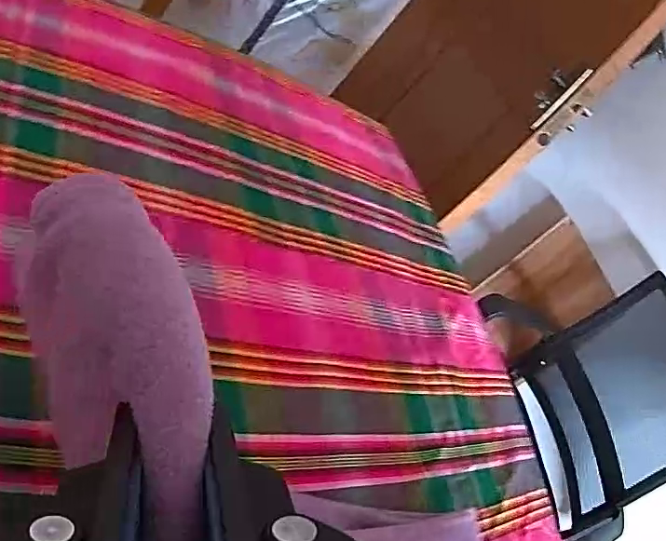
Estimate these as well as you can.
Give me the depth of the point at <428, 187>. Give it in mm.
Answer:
1305 mm
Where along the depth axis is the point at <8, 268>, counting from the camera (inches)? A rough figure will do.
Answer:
11 in
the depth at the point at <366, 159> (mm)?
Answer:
730 mm
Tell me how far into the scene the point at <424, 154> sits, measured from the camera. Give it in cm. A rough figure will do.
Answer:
140 cm
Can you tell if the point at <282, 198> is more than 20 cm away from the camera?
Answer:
yes
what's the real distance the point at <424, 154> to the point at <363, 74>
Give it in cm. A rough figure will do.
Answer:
69 cm
